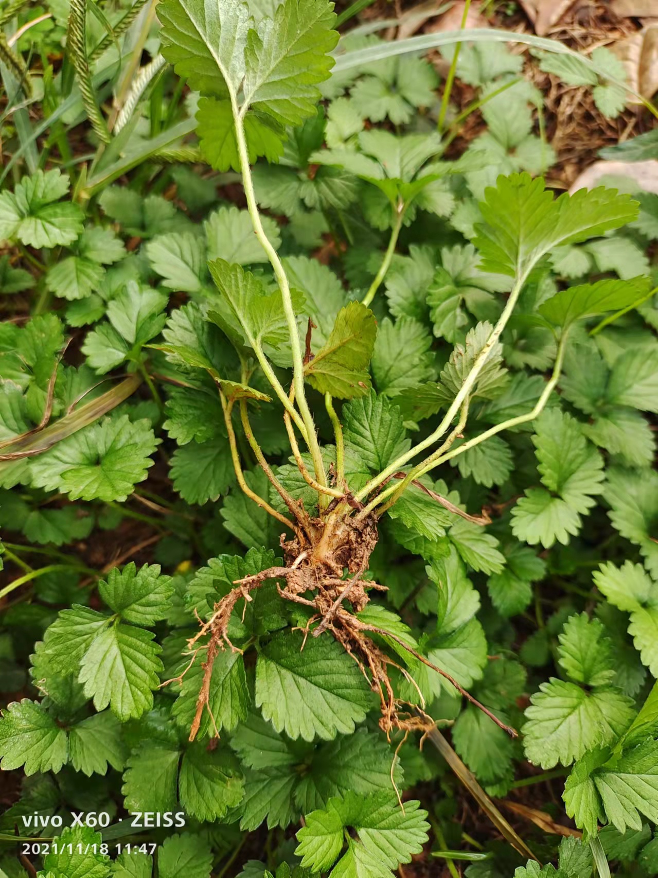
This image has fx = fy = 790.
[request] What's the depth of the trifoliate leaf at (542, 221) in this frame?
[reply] approximately 6.6 in
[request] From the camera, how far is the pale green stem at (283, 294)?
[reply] approximately 6.4 in
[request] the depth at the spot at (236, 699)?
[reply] approximately 6.2 in
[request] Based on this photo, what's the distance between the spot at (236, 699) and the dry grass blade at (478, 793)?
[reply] approximately 2.7 in
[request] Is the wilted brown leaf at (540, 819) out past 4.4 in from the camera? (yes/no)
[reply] yes
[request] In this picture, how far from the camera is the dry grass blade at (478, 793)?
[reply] approximately 7.4 in
